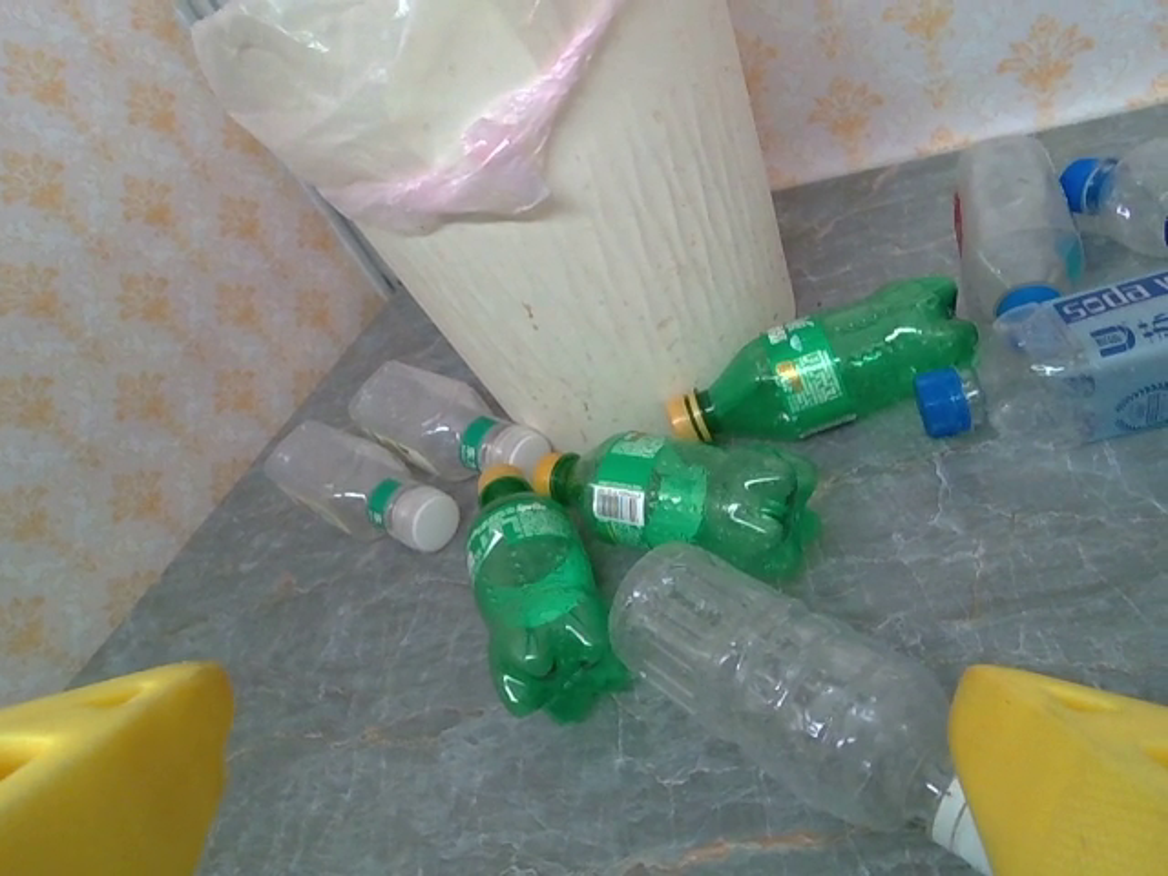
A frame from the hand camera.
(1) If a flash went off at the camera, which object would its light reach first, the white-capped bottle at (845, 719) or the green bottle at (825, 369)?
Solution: the white-capped bottle
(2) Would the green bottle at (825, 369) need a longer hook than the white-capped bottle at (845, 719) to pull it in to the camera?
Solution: yes
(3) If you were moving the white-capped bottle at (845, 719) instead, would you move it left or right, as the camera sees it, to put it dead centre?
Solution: left
